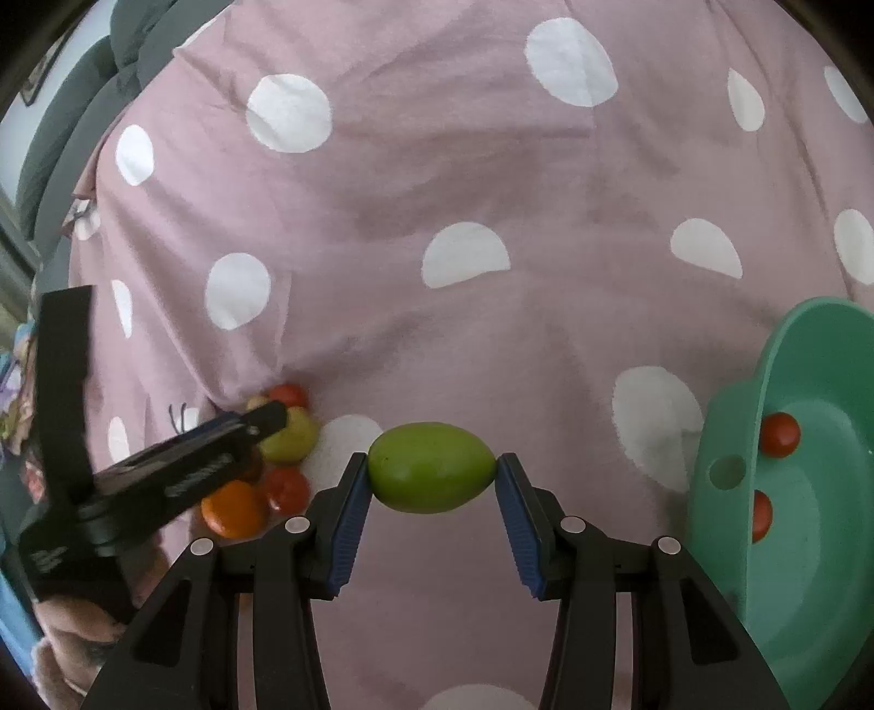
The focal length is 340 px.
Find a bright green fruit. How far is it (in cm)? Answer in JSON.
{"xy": [429, 467], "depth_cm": 9.8}
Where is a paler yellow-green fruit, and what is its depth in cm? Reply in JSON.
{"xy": [289, 444], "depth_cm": 19.6}
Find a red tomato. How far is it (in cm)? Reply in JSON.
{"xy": [287, 486], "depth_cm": 18.1}
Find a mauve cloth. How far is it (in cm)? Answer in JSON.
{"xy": [574, 329], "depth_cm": 16.0}
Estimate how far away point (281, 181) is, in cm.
20.2
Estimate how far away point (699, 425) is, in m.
0.130
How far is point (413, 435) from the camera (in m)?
0.105
